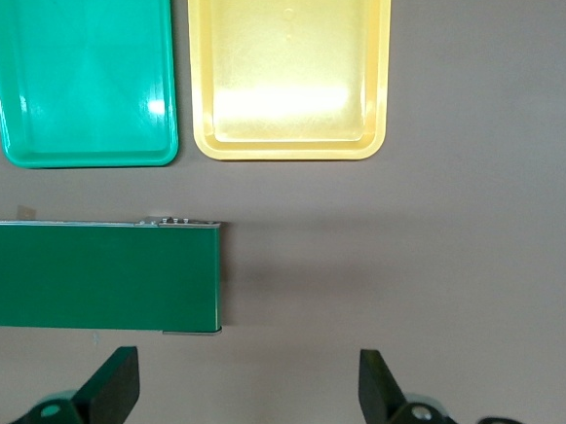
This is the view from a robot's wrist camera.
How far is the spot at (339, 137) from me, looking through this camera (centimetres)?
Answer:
55 centimetres.
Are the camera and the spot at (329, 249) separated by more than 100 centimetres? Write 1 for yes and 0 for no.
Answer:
0
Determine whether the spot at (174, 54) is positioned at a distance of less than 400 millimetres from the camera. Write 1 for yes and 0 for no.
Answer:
0
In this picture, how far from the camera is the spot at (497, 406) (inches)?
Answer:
24 inches.
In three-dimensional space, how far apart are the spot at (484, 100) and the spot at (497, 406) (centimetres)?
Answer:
49 centimetres.
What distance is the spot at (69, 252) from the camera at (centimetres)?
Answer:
50 centimetres.
